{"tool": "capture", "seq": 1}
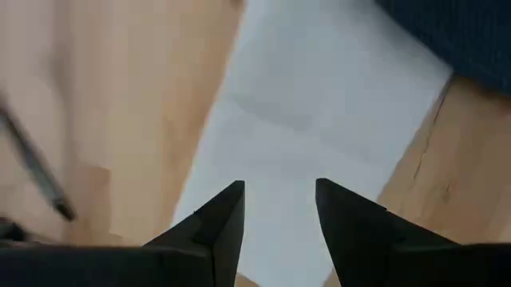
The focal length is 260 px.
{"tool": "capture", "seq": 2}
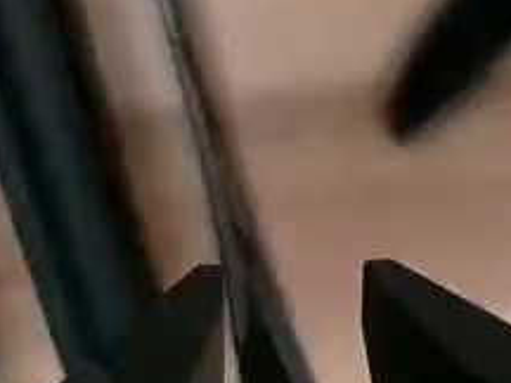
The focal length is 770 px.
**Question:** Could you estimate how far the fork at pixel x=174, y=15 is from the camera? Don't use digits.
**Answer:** One hundred fifty-eight millimetres.

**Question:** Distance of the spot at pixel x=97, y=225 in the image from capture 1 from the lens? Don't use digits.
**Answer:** Two hundred fifty-one millimetres.

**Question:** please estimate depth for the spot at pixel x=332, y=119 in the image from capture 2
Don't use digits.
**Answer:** One hundred fifty-nine millimetres.

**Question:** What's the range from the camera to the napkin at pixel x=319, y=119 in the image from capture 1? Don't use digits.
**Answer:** One hundred eighty millimetres.

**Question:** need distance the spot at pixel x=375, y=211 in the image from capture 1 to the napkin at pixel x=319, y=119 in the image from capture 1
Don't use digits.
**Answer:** One hundred fourteen millimetres.

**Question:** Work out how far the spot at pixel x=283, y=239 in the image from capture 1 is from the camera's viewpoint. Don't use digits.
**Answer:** Two hundred nine millimetres.

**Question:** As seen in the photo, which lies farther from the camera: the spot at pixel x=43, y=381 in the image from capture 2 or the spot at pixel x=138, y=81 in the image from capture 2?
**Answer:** The spot at pixel x=43, y=381 in the image from capture 2.

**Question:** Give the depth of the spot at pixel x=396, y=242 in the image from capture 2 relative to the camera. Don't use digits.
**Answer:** One hundred sixty-five millimetres.

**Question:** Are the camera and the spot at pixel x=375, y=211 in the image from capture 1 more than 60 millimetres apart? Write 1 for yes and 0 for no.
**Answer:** 1

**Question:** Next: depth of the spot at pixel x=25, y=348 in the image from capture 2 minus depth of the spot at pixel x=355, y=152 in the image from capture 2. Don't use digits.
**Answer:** Thirty-five millimetres.

